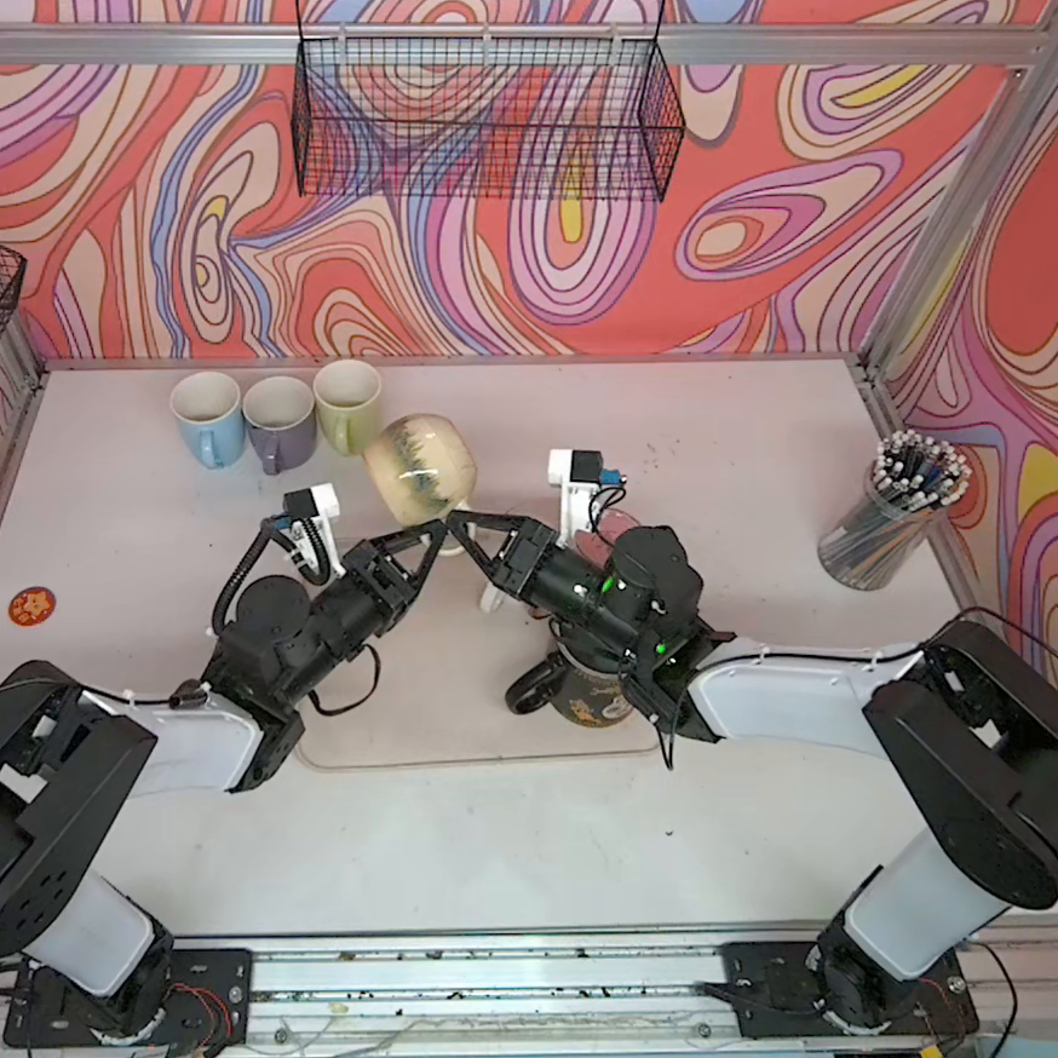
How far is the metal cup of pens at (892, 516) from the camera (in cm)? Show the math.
True span ≈ 19.3 cm
Endpoints: (847, 589), (938, 443)
Span in pixels = √((938 - 847)² + (589 - 443)²) = 172 px
Focal length ≈ 890 px
Depth = focal length × true span / span in pixels = 890 × 19.3 / 172 = 99.9 cm
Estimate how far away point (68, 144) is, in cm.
101.5
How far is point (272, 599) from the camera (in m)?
0.676
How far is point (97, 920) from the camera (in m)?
0.584
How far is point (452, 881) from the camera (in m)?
0.831
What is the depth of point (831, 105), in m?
0.993
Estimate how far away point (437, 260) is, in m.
1.154
